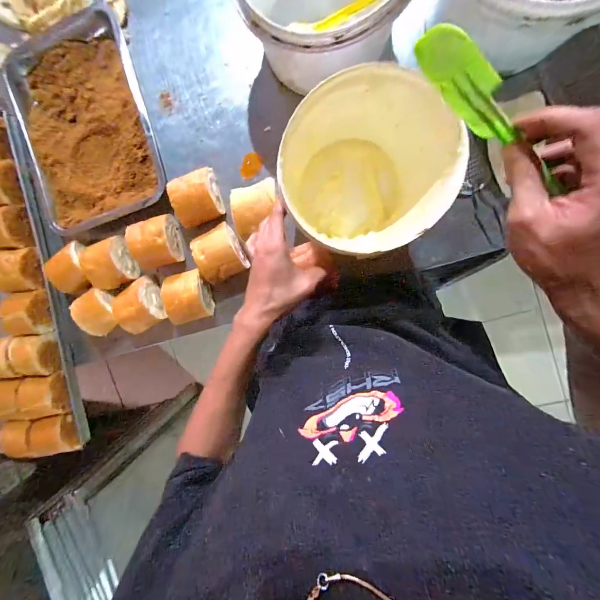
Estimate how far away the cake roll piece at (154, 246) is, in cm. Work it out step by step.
Opposite edges: (128, 251), (182, 234)
Physical size ≈ 10.1 cm
Size in pixels = √((182 - 128)² + (251 - 234)²) = 57 px
Focal length ≈ 300 px
Distance = focal length × physical size / size in pixels = 300 × 10.1 / 57 = 53.2 cm
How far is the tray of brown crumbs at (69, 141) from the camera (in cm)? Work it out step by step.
Opposite edges: (53, 26), (119, 218)
Physical size ≈ 37.0 cm
Size in pixels = √((119 - 53)² + (218 - 26)²) = 203 px
Distance = focal length × physical size / size in pixels = 300 × 37.0 / 203 = 54.7 cm
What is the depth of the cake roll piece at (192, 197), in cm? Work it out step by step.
Opposite edges: (187, 173), (207, 223)
Physical size ≈ 9.4 cm
Size in pixels = √((207 - 187)² + (223 - 173)²) = 54 px
Distance = focal length × physical size / size in pixels = 300 × 9.4 / 54 = 52.2 cm
